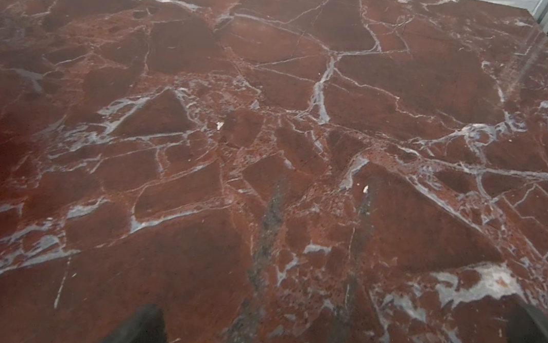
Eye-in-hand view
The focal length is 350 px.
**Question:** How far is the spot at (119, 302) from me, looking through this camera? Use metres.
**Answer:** roughly 0.176 metres

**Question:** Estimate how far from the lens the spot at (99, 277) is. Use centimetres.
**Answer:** roughly 18.1 centimetres

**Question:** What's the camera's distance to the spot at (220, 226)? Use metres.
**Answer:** roughly 0.198 metres

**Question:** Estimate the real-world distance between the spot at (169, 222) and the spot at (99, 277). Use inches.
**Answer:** roughly 1.4 inches

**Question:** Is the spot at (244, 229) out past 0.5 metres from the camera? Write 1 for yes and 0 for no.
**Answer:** 0

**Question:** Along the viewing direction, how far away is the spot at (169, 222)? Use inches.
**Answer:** roughly 7.8 inches

